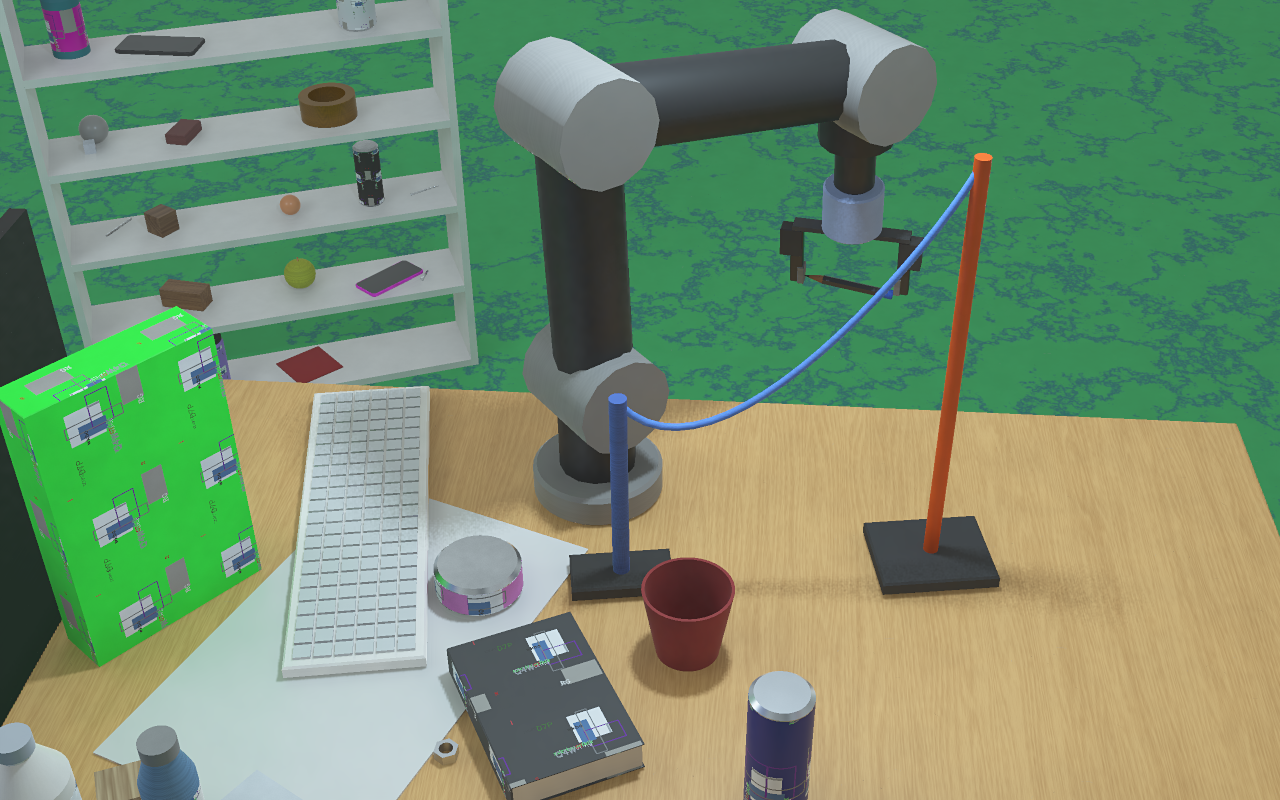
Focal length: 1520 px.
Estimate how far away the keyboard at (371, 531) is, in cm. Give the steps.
True size ≈ 12.9 cm
Edge pixels: (298, 531), (427, 532)
Size in pixels = √((427 − 298)² + (532 − 531)²) = 129 px
Distance from the camera = focal length × true size / size in pixels = 1520 × 12.9 / 129 = 152.0 cm
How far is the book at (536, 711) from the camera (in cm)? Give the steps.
True size ≈ 12.5 cm
Edge pixels: (479, 737), (608, 679)
Size in pixels = √((608 − 479)² + (737 − 679)²) = 141 px
Distance from the camera = focal length × true size / size in pixels = 1520 × 12.5 / 141 = 134.8 cm
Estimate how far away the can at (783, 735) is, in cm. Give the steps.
True size ≈ 5.1 cm
Edge pixels: (746, 734), (812, 737)
Size in pixels = √((812 − 746)² + (737 − 734)²) = 66 px
Distance from the camera = focal length × true size / size in pixels = 1520 × 5.1 / 66 = 117.5 cm
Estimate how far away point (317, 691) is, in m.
1.374
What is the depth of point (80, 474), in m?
1.301
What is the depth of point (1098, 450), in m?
1.655
